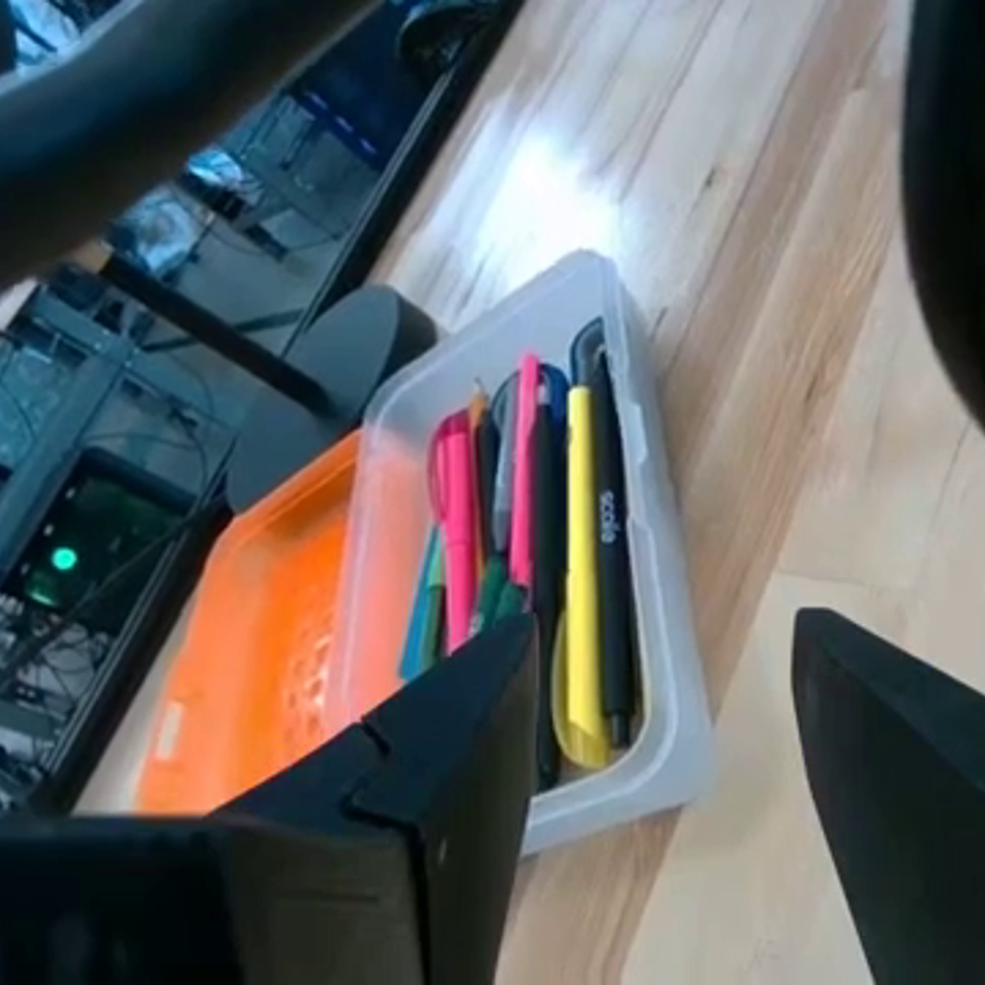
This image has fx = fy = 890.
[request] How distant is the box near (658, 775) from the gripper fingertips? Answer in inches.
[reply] About 4.5 in.
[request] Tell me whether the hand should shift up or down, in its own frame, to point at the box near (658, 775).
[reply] Down.
